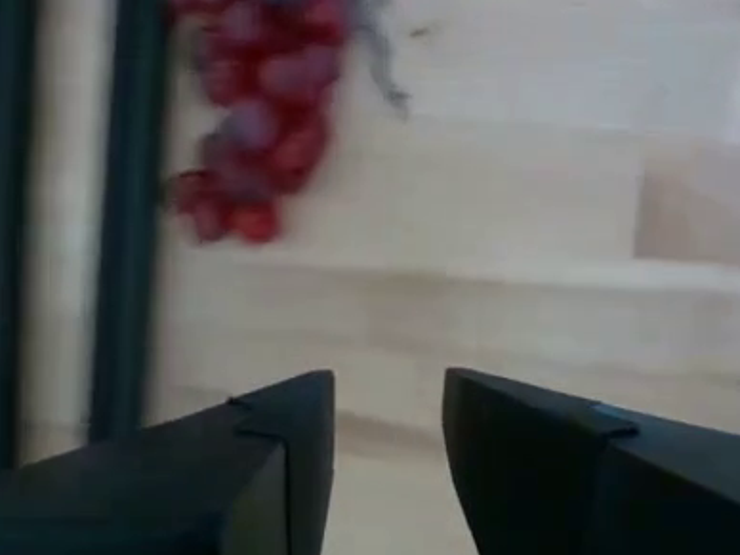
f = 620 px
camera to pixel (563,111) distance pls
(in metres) 0.243 metres.
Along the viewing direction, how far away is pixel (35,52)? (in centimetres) 23.8 centimetres.
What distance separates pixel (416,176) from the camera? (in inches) 9.6 inches.
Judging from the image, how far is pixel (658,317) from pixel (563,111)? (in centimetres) 8.9 centimetres.
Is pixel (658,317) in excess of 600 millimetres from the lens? No.
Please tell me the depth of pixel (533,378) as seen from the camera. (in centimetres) 25.0 centimetres.
